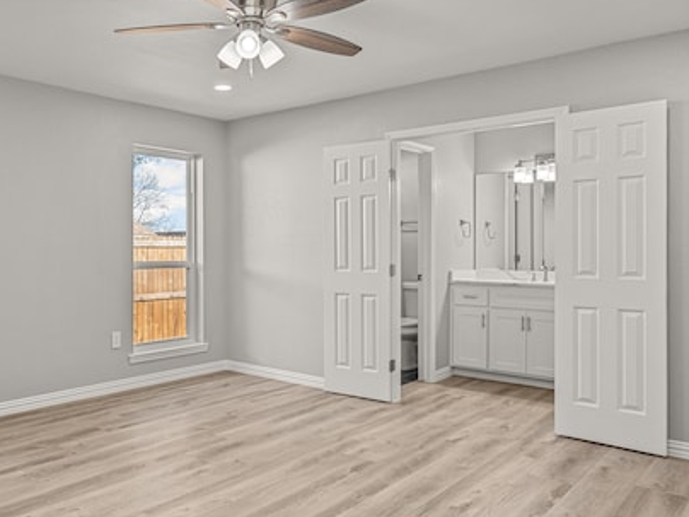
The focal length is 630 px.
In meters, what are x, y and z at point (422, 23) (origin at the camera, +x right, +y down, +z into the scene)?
(0.43, -1.34, 3.63)

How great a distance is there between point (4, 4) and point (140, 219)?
2592mm

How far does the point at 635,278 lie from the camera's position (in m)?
3.95

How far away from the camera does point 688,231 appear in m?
3.91

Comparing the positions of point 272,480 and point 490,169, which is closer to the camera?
point 272,480

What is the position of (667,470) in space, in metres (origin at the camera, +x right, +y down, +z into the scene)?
(1.74, 1.16, 3.68)

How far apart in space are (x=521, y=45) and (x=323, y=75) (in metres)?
1.35

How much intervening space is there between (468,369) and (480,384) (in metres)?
0.31

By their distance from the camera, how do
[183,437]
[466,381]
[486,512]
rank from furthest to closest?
[466,381], [183,437], [486,512]

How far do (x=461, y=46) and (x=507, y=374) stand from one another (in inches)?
121

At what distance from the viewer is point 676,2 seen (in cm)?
347

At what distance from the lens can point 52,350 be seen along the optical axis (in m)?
4.60

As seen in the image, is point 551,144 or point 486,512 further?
point 551,144

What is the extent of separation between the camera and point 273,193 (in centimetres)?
581

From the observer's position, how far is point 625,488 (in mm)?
3365

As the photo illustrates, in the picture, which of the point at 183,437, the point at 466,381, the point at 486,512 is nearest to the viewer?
the point at 486,512

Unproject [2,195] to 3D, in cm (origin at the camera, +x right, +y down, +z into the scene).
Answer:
(-247, -46, 427)

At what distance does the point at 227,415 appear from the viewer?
447 centimetres

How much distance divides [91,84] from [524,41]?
308cm

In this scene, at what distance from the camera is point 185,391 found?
5.15m

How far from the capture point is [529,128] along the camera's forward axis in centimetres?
629

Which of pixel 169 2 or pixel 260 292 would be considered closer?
pixel 169 2

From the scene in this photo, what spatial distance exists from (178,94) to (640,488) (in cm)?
411
